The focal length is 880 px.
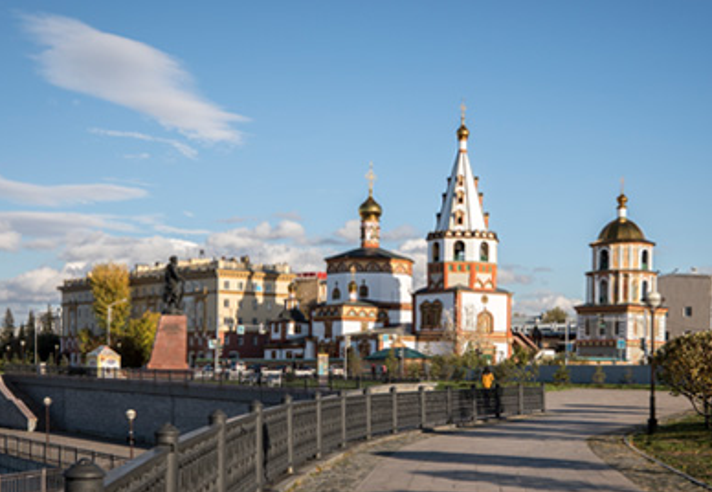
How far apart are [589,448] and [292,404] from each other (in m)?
8.66

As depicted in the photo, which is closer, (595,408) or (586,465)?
(586,465)

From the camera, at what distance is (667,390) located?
5358 centimetres

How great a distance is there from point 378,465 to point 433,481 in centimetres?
225

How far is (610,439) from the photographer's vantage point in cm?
2245

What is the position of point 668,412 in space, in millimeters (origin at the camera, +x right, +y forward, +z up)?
(12910, 35572, -6865)

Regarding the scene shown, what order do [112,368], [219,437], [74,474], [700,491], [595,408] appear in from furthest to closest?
[112,368] → [595,408] → [700,491] → [219,437] → [74,474]

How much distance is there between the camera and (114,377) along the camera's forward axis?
5531 cm

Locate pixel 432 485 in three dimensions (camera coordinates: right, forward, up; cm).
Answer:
(122, 1382, -383)

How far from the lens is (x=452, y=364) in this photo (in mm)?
55176

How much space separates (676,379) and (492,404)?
23.5ft

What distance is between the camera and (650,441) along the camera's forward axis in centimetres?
2188

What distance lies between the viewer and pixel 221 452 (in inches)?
367

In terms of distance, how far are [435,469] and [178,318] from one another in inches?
1753

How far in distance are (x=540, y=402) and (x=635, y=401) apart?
1185 cm

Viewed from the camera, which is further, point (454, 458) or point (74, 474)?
point (454, 458)

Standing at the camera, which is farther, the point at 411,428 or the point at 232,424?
the point at 411,428

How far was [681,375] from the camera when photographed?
22.8 meters

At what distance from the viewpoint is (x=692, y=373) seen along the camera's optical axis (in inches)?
878

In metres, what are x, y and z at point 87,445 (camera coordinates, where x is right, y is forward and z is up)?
(-15.40, 50.32, -11.44)

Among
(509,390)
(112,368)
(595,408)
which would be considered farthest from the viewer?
(112,368)

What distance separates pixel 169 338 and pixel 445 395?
120 feet

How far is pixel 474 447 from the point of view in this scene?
19.9 metres
